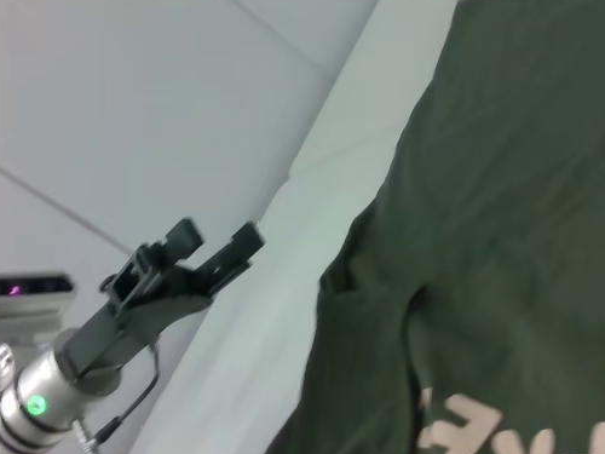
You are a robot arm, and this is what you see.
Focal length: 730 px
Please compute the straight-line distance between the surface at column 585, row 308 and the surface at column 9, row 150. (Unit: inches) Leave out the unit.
29.3

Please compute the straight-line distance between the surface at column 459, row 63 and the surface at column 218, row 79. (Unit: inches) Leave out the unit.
17.2

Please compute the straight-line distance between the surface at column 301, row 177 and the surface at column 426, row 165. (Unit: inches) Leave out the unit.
13.6

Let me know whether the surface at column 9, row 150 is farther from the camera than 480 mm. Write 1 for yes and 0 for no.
1

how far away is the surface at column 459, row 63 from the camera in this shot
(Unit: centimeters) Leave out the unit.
70.4

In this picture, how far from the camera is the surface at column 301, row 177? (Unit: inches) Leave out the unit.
38.0

